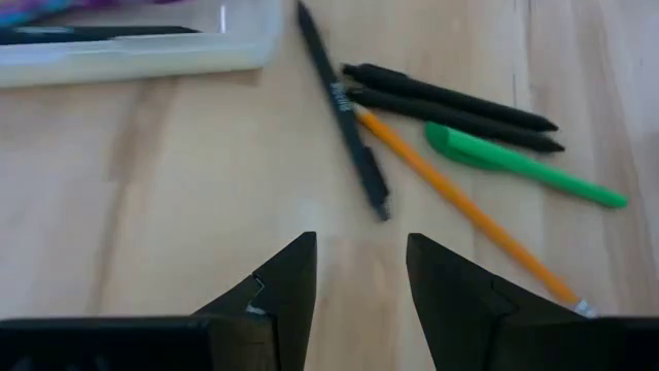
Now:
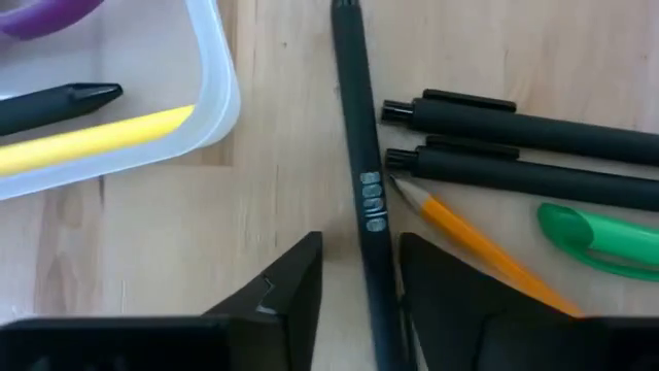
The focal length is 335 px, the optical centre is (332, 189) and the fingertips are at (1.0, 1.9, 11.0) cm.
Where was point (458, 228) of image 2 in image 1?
[383, 130]
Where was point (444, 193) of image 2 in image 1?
[376, 113]
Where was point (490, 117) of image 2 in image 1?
[397, 79]
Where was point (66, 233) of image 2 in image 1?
[144, 112]
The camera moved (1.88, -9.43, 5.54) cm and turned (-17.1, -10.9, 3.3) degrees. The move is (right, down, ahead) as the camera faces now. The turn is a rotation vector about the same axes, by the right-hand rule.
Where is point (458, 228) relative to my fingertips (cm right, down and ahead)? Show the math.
In image 1: (383, 130)
Lens distortion: small
With the camera's turn undone = (383, 130) rotated by (17.1, 10.9, -3.3) degrees = (454, 6)
Parallax in y = 6 − 228 = -222 px
Pixels from centre = 6 − 189 = -183 px
Depth = (focal length × move down − pixels from centre × move ahead) / parallax = (335 × (-9.43) − (-183) × 5.54) / (-222) = (-3159.05 − (-1013.82)) / (-222) = -2145.23 / (-222) = 9.7 cm
Right of the camera = (x − centre x) × depth / focal length = (458 − 332) × 9.7 / 335 = 3.6 cm
Down from the camera = (y − centre y) × depth / focal length = (228 − 189) × 9.7 / 335 = 1.1 cm
Offset = (right, down, depth) − fingertips = (3.6, 1.1, 9.7) − (1.0, 1.9, 11.0) = (2.6, -0.8, -1.3) cm
Between the fingers? maybe
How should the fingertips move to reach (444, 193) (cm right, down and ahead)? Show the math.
In image 1: (376, 113)
Lens distortion: small
With the camera's turn undone = (376, 113) rotated by (17.1, 10.9, -3.3) degrees = (446, -16)
Parallax in y = -16 − 193 = -209 px
Pixels from centre = -16 − 189 = -205 px
Depth = (focal length × move down − pixels from centre × move ahead) / parallax = (335 × (-9.43) − (-205) × 5.54) / (-209) = (-3159.05 − (-1135.7)) / (-209) = -2023.35 / (-209) = 9.7 cm
Right of the camera = (x − centre x) × depth / focal length = (444 − 332) × 9.7 / 335 = 3.2 cm
Down from the camera = (y − centre y) × depth / focal length = (193 − 189) × 9.7 / 335 = 0.1 cm
Offset = (right, down, depth) − fingertips = (3.2, 0.1, 9.7) − (1.0, 1.9, 11.0) = (2.2, -1.8, -1.3) cm
Between the fingers? no
